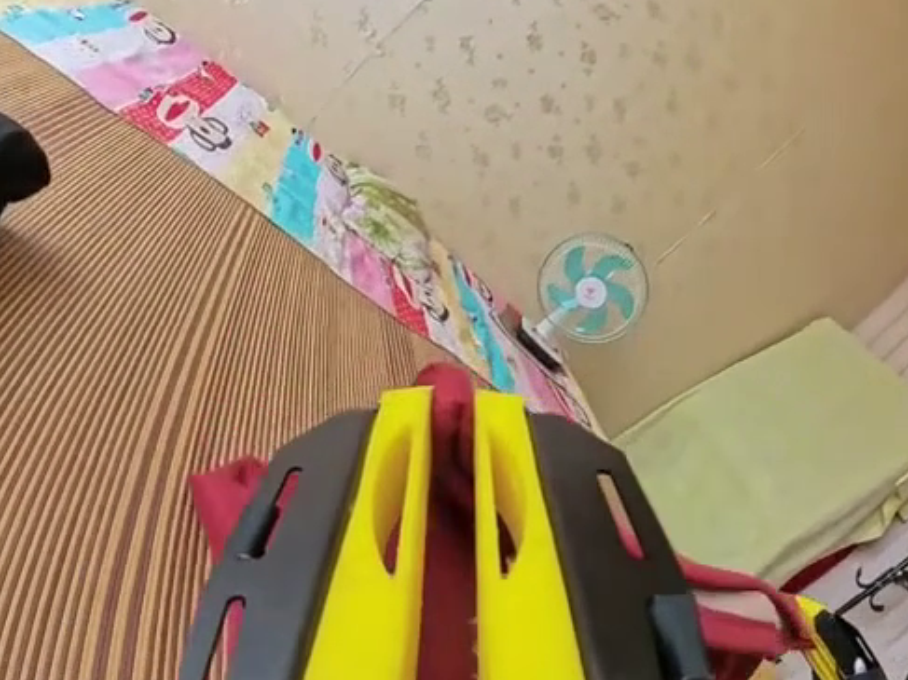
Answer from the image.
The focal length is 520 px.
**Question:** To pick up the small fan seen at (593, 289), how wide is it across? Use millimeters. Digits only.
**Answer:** 418

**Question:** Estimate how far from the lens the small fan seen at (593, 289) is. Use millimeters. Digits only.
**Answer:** 1968

